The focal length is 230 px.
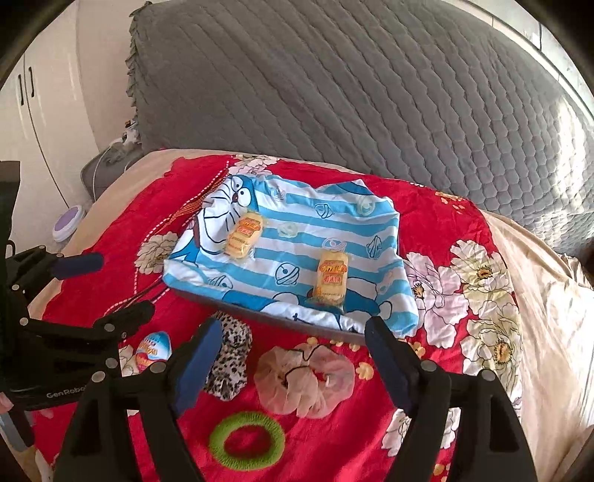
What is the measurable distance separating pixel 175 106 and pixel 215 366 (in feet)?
2.329

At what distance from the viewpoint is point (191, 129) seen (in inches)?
22.19

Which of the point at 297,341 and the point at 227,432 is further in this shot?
the point at 297,341

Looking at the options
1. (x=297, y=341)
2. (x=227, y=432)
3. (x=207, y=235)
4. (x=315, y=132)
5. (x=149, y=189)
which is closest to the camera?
(x=227, y=432)

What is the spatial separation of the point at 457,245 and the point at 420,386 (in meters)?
0.378

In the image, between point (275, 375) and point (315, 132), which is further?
point (315, 132)

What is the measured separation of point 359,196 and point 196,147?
54.2cm

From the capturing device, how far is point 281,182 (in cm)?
39.1

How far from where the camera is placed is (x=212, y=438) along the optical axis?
173mm

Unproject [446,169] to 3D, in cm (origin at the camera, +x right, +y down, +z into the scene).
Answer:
(40.3, -23.4, 47.9)

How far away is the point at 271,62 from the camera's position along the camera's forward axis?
0.404m

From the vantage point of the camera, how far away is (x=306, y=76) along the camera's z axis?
1.375ft

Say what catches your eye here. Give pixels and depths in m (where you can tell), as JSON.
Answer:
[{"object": "pink scrunchie", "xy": [306, 379], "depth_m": 0.194}, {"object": "green hair ring", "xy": [247, 439]}, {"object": "spotty leopard scrunchie", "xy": [229, 365], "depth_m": 0.223}]

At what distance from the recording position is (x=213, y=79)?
1.476 ft

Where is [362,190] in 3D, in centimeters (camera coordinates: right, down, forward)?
(10.9, -10.8, 34.4)

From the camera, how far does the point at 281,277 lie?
31.7 cm

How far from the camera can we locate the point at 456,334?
0.800 feet

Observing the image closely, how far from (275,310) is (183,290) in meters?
0.122
